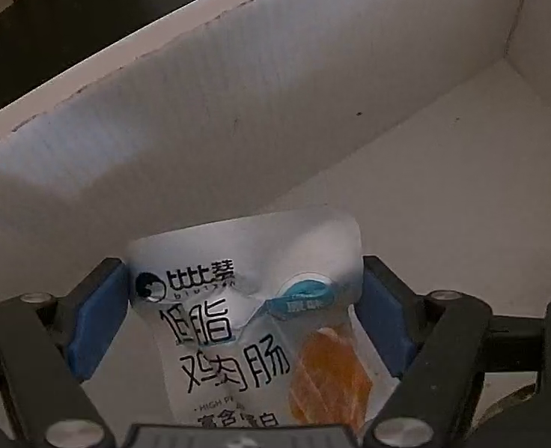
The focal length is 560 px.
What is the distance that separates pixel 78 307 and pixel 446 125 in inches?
7.55

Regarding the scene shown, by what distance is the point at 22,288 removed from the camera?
0.185m

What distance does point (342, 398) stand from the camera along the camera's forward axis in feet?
0.465

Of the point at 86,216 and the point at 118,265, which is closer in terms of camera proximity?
the point at 118,265

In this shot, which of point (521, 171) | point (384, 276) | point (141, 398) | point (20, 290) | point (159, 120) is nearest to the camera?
point (384, 276)

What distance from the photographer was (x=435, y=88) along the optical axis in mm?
237

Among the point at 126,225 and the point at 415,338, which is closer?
the point at 415,338

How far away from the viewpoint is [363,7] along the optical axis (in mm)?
165

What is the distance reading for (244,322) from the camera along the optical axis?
143mm

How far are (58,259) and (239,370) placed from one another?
82 millimetres

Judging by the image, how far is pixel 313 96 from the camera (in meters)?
0.189

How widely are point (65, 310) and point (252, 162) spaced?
112 mm

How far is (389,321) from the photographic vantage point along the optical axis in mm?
116

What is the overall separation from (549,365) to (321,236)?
78 millimetres

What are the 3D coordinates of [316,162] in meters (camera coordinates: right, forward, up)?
(0.017, 0.231, 0.025)

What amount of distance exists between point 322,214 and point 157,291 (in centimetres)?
4.7

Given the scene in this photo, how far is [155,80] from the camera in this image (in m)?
0.145

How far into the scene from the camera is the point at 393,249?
226 millimetres

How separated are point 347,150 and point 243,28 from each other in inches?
4.00

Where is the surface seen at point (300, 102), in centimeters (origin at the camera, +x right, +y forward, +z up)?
(0.9, 18.9, 4.1)

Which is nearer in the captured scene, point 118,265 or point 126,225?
point 118,265

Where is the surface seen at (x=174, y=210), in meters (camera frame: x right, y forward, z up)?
(-0.036, 0.199, 0.005)

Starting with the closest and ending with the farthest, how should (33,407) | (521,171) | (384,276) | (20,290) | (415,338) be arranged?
(33,407)
(415,338)
(384,276)
(20,290)
(521,171)
